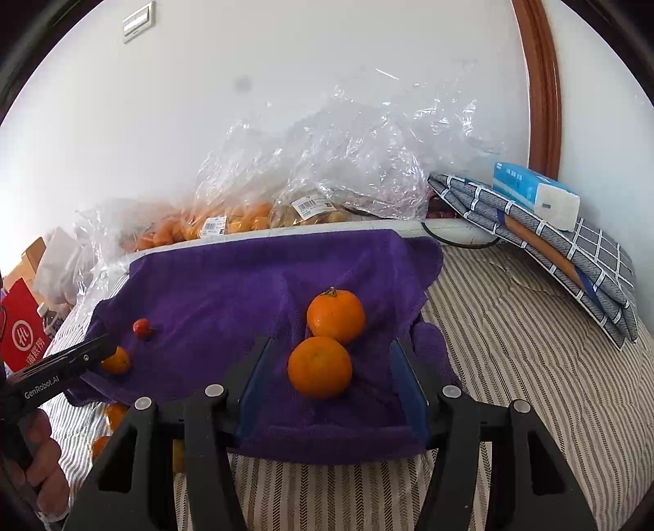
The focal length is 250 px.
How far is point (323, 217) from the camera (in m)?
0.327
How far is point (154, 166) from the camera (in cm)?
37.7
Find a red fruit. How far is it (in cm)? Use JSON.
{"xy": [142, 327], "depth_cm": 20.1}
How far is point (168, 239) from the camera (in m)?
0.373
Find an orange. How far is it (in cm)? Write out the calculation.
Location: (319, 367)
Edge pixels: (287, 368), (352, 368)
Apparent size = 352 - 287 = 65 px
Real size ~ 4.0 cm
Depth = focal length * real size / apparent size = 250 * 4.0 / 65 = 15.4 cm
